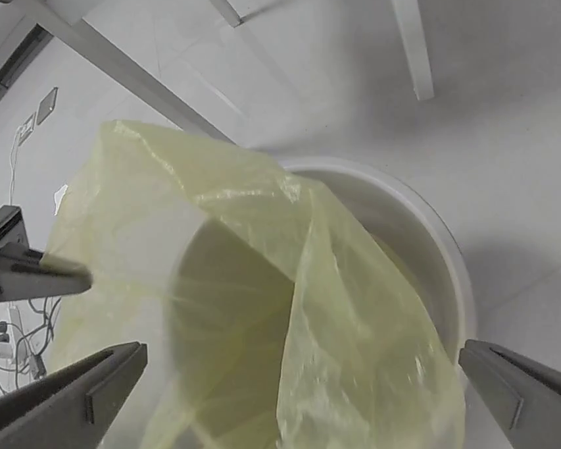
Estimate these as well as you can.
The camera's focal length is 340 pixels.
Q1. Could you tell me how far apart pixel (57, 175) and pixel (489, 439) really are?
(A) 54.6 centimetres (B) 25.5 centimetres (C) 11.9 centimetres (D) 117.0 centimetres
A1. (D) 117.0 centimetres

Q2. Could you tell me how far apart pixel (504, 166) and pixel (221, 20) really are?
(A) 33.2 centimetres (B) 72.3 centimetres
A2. (B) 72.3 centimetres

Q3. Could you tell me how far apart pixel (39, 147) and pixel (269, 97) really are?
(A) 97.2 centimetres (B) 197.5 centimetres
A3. (A) 97.2 centimetres

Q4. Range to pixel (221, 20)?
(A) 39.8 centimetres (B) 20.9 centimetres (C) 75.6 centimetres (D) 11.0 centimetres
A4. (C) 75.6 centimetres

